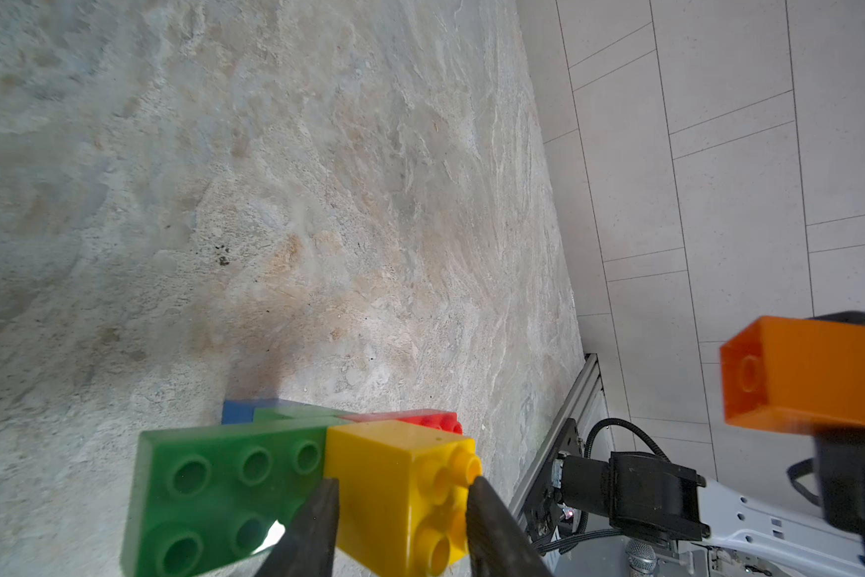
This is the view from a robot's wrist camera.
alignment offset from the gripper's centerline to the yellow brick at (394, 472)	Left 0.2 centimetres, up 1.4 centimetres
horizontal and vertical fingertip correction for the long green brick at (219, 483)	Left 4.5 centimetres, up 1.3 centimetres
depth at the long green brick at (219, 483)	8.2 centimetres
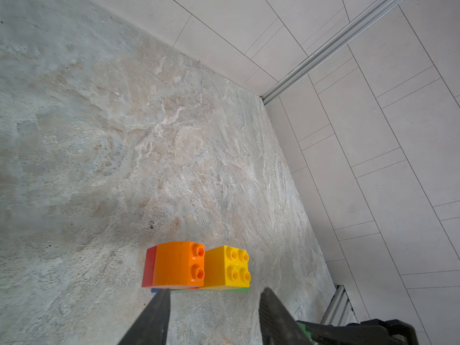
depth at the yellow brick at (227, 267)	16.8 centimetres
